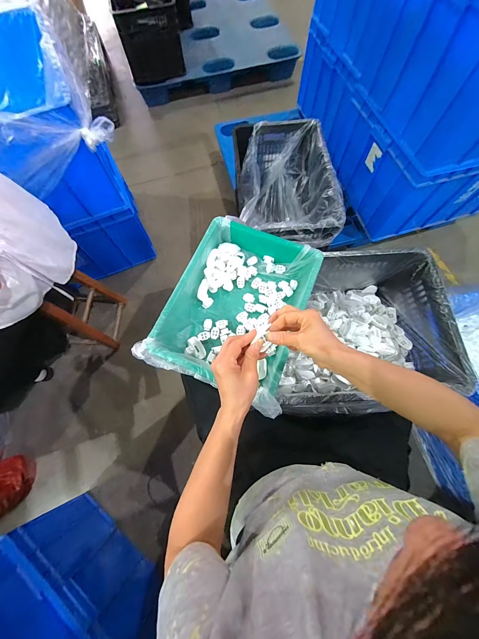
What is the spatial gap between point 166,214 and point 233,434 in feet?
4.38

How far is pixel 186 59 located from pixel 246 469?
2.24 m

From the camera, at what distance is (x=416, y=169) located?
0.86 meters

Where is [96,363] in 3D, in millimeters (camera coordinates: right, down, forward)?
(-663, 203, 1134)

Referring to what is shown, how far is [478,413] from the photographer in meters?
0.32

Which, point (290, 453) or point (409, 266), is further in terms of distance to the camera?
point (409, 266)

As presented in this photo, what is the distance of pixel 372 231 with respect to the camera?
1.16 m

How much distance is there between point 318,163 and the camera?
99.9 cm

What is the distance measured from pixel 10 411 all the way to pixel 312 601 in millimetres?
1332

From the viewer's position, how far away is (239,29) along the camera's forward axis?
1691mm

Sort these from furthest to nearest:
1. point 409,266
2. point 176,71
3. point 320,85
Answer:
point 176,71, point 320,85, point 409,266

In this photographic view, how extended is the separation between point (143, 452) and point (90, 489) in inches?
8.83

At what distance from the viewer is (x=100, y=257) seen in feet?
3.60

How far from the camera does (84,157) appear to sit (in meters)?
0.75

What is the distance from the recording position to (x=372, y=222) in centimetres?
113.6

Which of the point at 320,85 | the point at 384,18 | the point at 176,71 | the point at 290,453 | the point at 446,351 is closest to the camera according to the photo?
the point at 290,453

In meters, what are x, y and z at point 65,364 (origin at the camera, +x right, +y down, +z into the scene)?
(-0.790, 0.203, 1.110)

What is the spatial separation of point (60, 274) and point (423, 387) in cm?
85.6

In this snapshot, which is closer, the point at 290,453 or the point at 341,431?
the point at 290,453

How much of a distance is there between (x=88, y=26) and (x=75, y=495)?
2.88 metres

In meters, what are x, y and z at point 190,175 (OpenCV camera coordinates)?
(-0.302, -0.897, 1.520)

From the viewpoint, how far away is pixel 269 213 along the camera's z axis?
1187mm

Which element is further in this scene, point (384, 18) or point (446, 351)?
point (384, 18)
